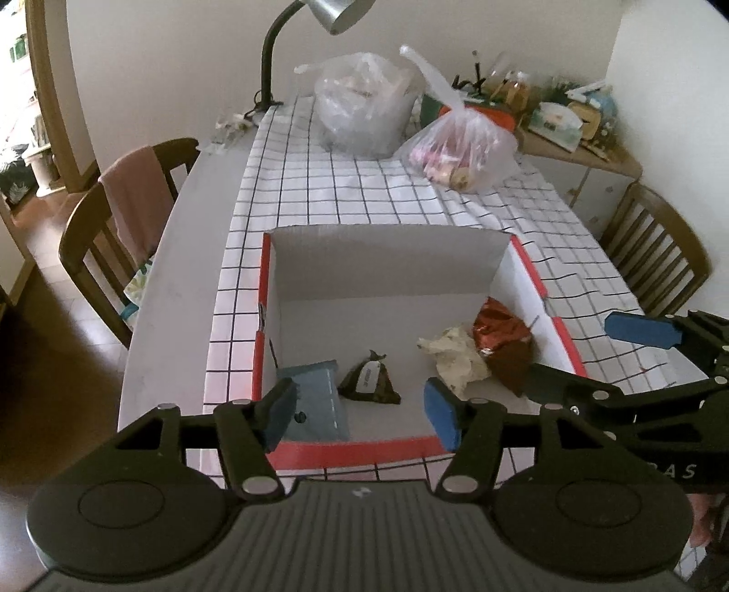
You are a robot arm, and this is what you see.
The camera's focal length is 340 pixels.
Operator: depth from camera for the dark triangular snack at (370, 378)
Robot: 31.6 centimetres
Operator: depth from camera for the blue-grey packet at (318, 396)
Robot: 31.5 centimetres
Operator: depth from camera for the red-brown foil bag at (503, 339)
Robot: 33.2 centimetres
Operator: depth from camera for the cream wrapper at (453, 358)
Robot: 33.3 centimetres
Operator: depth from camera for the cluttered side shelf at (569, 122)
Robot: 77.2 centimetres
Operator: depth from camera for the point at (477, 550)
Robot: 4.1 centimetres
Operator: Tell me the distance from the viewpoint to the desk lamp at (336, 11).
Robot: 48.0 centimetres
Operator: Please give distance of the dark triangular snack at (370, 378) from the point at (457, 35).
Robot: 102.0 centimetres
